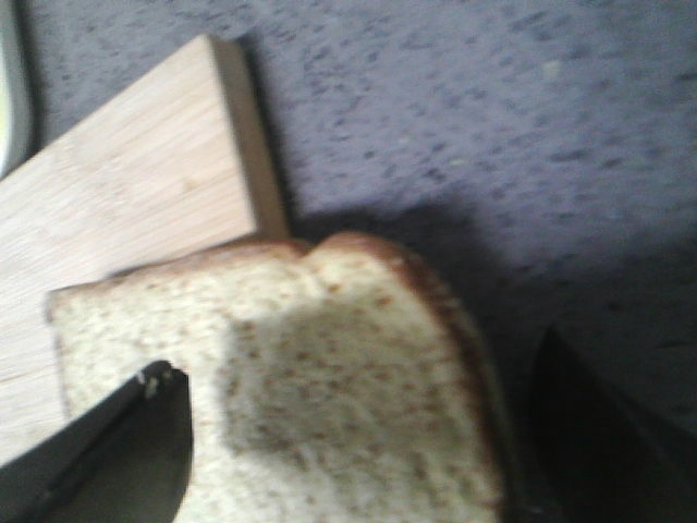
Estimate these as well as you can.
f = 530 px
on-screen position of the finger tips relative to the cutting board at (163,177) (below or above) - below
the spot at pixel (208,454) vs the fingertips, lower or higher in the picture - lower
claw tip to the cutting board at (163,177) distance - 0.10 m
